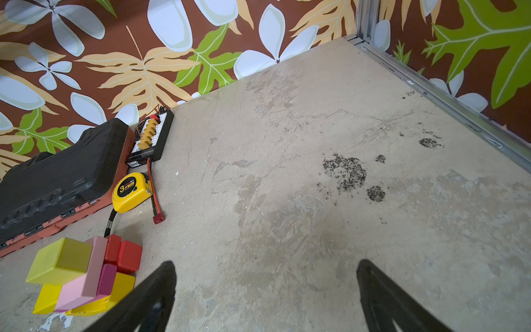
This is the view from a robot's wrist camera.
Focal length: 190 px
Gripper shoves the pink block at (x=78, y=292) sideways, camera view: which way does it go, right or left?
left
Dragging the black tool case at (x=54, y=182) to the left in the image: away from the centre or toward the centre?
away from the centre
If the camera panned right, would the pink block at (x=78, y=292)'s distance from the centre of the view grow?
yes
